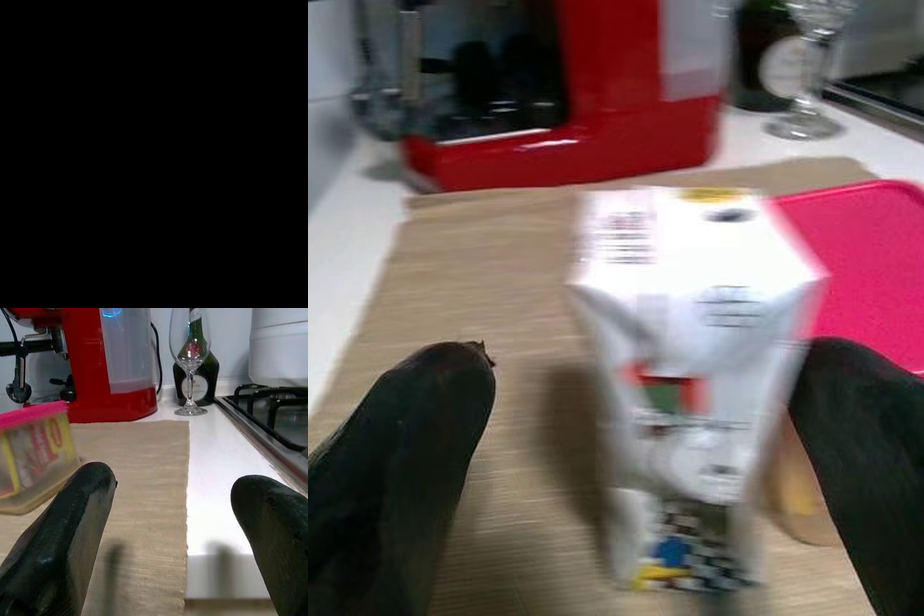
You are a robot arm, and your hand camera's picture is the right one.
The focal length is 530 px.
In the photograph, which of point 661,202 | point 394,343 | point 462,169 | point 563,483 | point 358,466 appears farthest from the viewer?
point 462,169

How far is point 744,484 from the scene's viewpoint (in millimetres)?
101

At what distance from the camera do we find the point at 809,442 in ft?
0.306

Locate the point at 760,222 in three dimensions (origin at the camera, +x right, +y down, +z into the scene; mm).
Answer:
(29, -17, 107)

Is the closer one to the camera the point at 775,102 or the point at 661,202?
the point at 661,202

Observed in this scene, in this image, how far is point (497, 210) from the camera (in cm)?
35.8

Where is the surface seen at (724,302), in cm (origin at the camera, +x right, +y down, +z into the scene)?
(1.7, -0.1, 8.5)

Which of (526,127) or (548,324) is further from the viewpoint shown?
(526,127)

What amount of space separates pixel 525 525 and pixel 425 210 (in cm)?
27.2

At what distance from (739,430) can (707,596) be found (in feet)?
0.226

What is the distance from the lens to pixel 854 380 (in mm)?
80

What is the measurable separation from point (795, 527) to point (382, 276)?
0.254 meters

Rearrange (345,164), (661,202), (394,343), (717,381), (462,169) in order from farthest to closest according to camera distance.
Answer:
(345,164) > (462,169) > (394,343) > (661,202) > (717,381)

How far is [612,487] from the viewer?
11.4cm

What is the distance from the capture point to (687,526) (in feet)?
0.404

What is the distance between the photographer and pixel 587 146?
0.374 metres

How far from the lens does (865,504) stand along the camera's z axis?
0.247ft

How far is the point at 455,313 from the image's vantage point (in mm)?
261

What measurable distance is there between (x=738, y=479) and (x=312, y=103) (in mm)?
578

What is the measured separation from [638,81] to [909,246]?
0.253 m

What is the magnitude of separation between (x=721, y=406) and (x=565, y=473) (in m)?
0.096

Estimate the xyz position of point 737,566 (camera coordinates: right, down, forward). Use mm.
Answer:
(31, 66, 133)
